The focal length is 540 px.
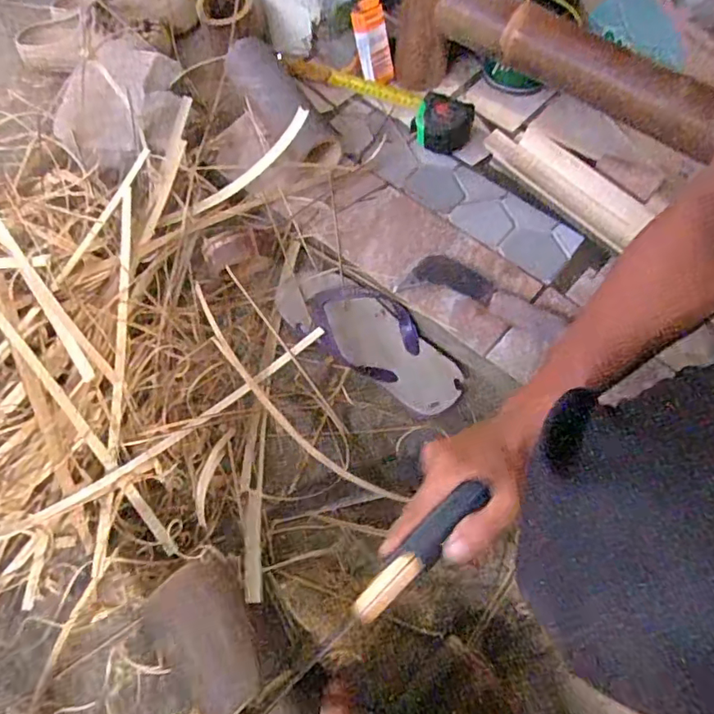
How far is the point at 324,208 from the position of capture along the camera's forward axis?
2.316 feet

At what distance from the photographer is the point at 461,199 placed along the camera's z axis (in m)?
0.724

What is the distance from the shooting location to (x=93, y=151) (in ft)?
2.346

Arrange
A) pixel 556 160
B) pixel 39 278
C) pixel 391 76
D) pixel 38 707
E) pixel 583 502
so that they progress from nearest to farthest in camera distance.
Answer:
pixel 583 502 → pixel 38 707 → pixel 39 278 → pixel 556 160 → pixel 391 76

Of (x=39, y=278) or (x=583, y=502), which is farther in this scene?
(x=39, y=278)

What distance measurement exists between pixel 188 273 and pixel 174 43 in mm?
468

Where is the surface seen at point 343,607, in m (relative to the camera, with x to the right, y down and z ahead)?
(-0.014, 0.252, 0.549)

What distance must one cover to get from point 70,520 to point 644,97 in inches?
31.38

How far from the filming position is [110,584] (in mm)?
541

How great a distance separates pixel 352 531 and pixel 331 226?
0.380m

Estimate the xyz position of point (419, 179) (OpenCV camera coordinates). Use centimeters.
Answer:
(8.5, -24.4, 73.3)

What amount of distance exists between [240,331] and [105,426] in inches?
7.39

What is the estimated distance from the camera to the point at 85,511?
553 millimetres

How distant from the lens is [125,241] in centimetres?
64.7

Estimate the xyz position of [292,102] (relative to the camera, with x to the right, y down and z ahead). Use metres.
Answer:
(-0.090, -0.355, 0.737)

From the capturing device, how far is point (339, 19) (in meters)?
0.773

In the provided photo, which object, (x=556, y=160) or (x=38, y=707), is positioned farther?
(x=556, y=160)

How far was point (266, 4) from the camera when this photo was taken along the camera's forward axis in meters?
0.781

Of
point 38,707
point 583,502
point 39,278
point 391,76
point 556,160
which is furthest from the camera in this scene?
point 391,76

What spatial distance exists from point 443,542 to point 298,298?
0.382 m

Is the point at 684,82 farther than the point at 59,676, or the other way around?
the point at 684,82

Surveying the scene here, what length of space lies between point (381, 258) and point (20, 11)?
2.580ft

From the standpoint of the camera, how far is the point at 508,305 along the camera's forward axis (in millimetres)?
637
